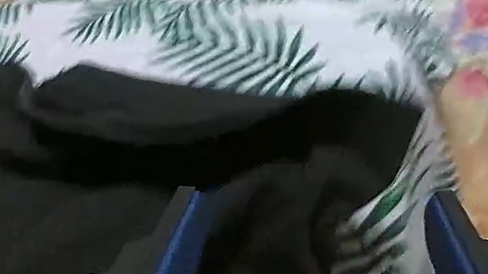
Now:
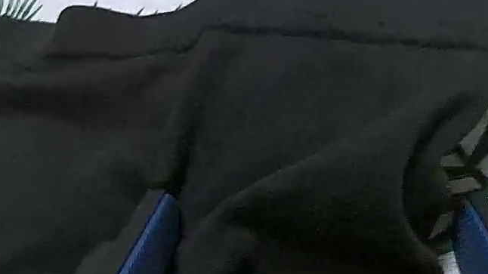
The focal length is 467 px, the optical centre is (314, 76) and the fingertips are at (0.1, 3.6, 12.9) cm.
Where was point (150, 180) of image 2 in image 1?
[116, 213]
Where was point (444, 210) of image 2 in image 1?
[338, 259]
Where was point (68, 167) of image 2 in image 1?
[48, 196]
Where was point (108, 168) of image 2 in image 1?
[82, 200]
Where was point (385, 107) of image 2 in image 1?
[304, 173]
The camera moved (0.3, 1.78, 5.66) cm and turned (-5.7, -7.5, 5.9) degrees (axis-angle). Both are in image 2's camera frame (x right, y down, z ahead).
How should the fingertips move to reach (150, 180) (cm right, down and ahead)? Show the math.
In image 1: (116, 213)
Lens distortion: too large to triangulate
Depth by eye ≈ 12.3 cm
Right of the camera ≈ -4.6 cm
Down from the camera ≈ 2.9 cm
Offset = (right, down, depth) - fingertips = (-4.6, 2.9, 12.3) - (0.1, 3.6, 12.9) = (-4.7, -0.7, -0.6) cm
Between the fingers? maybe
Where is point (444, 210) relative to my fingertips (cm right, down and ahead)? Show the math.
In image 1: (338, 259)
Lens distortion: too large to triangulate
Depth by eye ≈ 11.4 cm
Right of the camera ≈ 3.4 cm
Down from the camera ≈ 3.5 cm
Offset = (right, down, depth) - fingertips = (3.4, 3.5, 11.4) - (0.1, 3.6, 12.9) = (3.3, -0.1, -1.5) cm
Between the fingers? maybe
